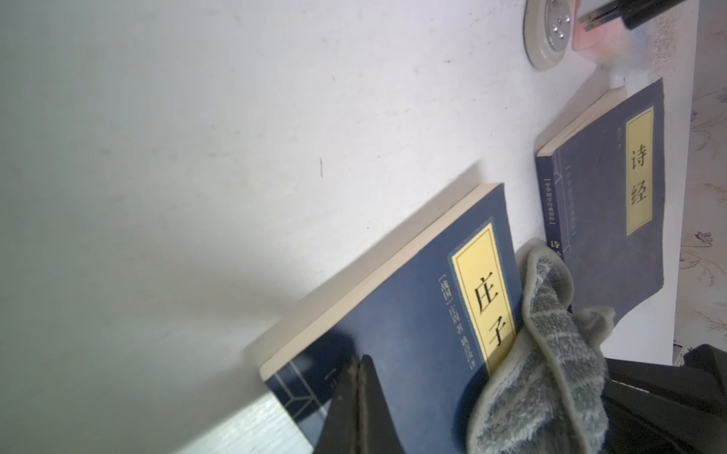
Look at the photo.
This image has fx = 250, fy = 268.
In this photo, of the cloth near x=542, y=354 and the point at x=446, y=331, the one closer to the camera is the point at x=446, y=331.
In this photo, of the point at x=272, y=428 and the point at x=455, y=241, the one closer to the camera is the point at x=272, y=428.
In this photo, of the point at x=179, y=248 and the point at x=557, y=24, the one closer to the camera is the point at x=179, y=248.
In this photo, of the point at x=515, y=112 and the point at x=446, y=245, the one closer to the camera is the point at x=446, y=245.
As the crow flies, the point at x=557, y=24 to the cloth near x=542, y=354 is 6.7 in.
In the real scene, the point at x=515, y=112 and the point at x=446, y=331 are separated by 4.4 in, point to point.
